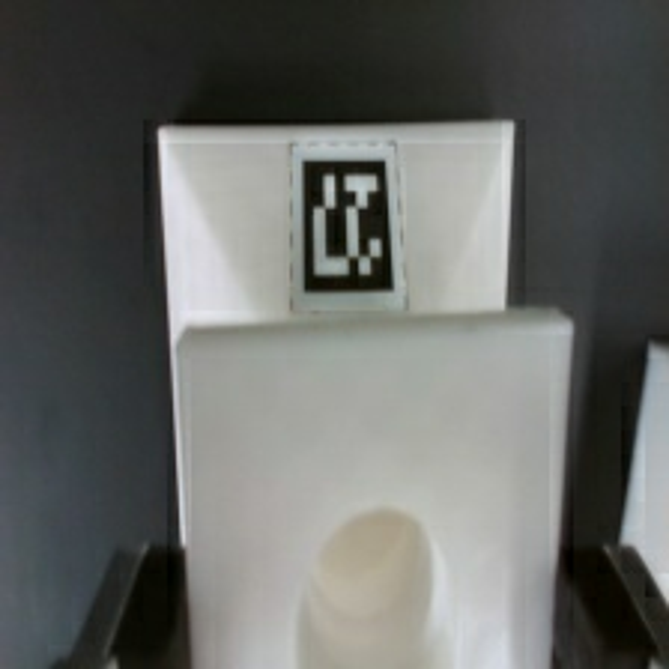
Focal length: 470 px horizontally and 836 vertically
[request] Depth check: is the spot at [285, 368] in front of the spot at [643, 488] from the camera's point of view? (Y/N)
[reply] Y
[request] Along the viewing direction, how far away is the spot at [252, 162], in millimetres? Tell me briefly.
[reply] The depth is 92 mm.
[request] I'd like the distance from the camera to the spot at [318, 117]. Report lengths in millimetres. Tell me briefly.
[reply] 123 mm.
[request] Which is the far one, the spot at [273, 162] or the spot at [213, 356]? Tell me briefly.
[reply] The spot at [273, 162].
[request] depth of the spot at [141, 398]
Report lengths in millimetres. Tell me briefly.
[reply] The camera is 129 mm from the spot at [141, 398].
